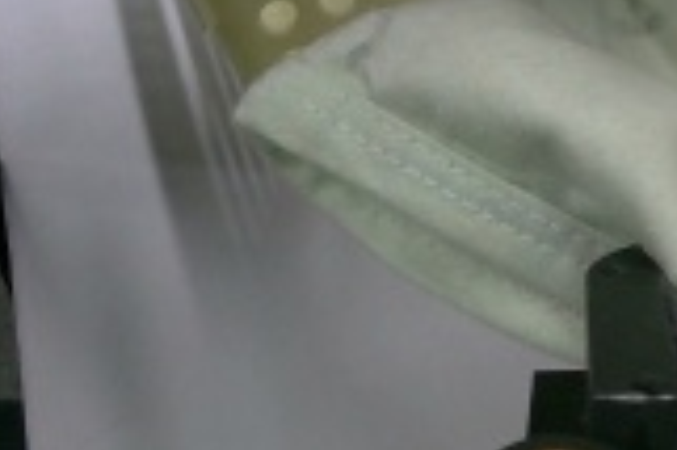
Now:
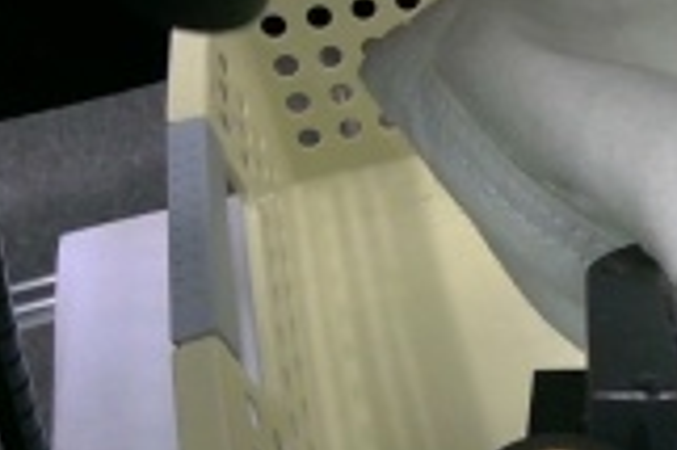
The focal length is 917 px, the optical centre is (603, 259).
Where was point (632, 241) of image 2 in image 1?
moved
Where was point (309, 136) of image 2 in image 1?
out of view
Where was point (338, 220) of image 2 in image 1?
out of view
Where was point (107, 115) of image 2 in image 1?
hidden
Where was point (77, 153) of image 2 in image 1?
out of view
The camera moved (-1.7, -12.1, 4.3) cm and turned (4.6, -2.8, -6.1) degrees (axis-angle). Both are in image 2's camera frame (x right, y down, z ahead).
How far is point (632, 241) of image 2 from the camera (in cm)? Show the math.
Same point in image 1: it moved, so can't triangulate
Depth: about 10.8 cm
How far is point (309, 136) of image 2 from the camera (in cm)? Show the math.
Same point in image 1: out of view, so can't triangulate
Depth: about 33.7 cm
